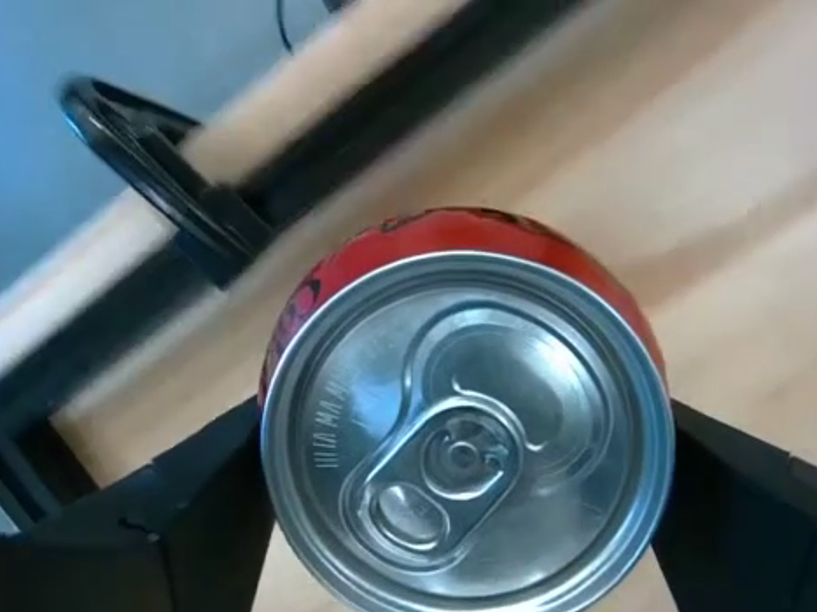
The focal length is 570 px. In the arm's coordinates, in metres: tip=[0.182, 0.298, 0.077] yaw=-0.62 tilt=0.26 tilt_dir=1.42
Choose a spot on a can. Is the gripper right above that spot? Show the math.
Can: pixel (469, 420)
Where the gripper would land: (453, 418)
Offset right in the picture ≈ 0.004 m
Offset up in the picture ≈ 0.009 m
Picture right, in the arm's axes = (cos(yaw), sin(yaw)) = (cos(-0.62), sin(-0.62)) = (0.814, -0.581)
Picture up, in the arm's axes = (-sin(yaw), cos(yaw)) = (0.581, 0.814)
Move = offset right × picture right + offset up × picture up = 0.004 × (0.814, -0.581) + 0.009 × (0.581, 0.814) = (0.008, 0.005) m
New position = tip + move = (0.182, 0.298) + (0.008, 0.005) = (0.190, 0.303) m
Length of the move = √(0.008² + 0.005²) = 0.009 m
Lined up (within 0.02 m)? 0.009 < 0.02, so yes
